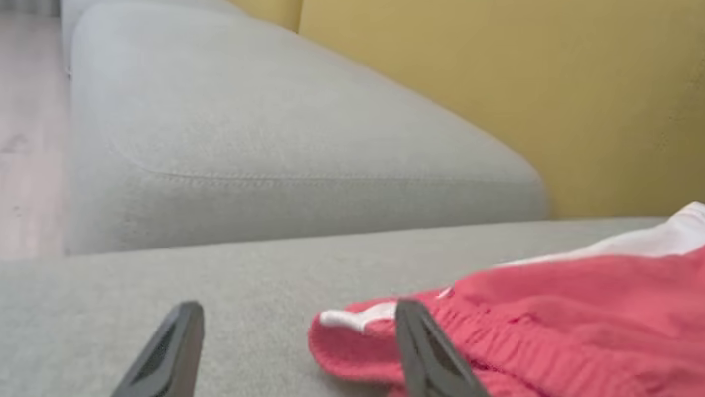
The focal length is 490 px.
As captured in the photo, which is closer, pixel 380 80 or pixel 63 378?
pixel 63 378

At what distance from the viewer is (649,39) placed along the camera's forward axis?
630 millimetres

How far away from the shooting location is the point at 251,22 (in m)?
1.28

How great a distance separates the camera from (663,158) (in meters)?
0.63

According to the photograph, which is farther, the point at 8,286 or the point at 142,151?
the point at 142,151

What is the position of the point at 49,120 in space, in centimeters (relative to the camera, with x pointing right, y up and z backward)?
(-87.5, 23.1, -135.5)

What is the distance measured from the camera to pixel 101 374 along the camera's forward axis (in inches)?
5.73

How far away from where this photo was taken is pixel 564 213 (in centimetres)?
70.2

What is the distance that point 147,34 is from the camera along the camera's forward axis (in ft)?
2.79

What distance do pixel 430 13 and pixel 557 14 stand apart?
286mm

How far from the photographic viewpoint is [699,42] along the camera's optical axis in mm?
596

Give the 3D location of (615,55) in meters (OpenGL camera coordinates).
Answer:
(0.321, 0.173, -0.664)

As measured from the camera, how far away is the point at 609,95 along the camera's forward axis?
66.4 centimetres

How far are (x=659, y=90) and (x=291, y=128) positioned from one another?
1.418 feet

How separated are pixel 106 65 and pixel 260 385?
663mm

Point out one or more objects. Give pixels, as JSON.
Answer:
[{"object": "elastic waistband", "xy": [553, 376]}]

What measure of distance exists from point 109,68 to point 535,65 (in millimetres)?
598

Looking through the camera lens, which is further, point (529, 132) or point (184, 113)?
point (529, 132)
